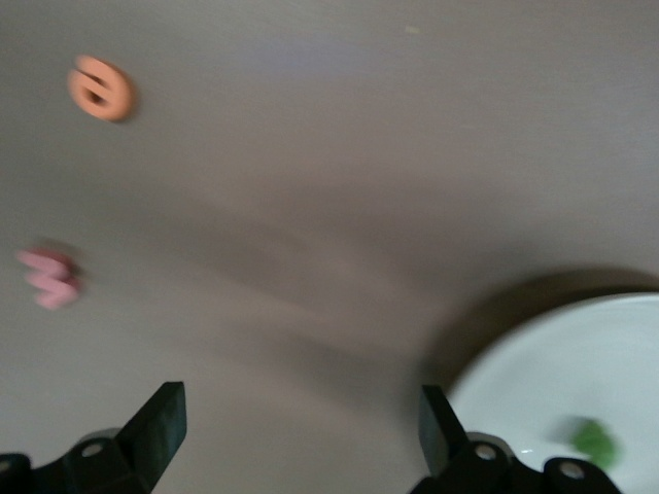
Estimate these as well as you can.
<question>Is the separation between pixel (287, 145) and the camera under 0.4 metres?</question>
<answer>yes</answer>
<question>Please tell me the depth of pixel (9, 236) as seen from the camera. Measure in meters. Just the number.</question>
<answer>0.228</answer>
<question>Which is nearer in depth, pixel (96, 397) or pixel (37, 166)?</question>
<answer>pixel (37, 166)</answer>
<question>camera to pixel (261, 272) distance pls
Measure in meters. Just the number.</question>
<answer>0.224</answer>
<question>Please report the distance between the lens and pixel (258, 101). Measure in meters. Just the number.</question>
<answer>0.191</answer>
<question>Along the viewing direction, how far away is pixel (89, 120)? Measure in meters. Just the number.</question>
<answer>0.201</answer>
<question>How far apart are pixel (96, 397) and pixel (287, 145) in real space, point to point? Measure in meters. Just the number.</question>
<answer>0.218</answer>
